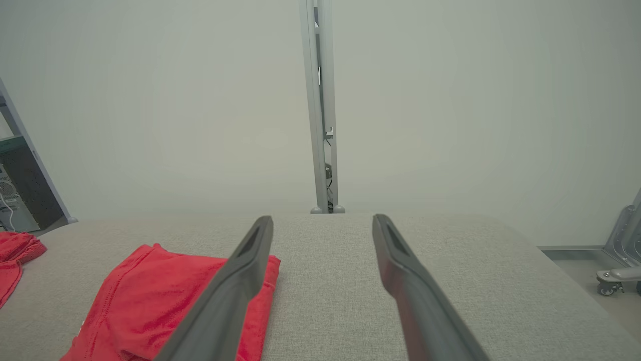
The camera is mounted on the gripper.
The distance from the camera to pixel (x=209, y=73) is 27.4 in.
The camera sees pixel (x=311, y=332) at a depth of 10.8 in.
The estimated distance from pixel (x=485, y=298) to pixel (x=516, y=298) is 1.6 in.
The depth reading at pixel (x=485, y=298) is 12.0 in.
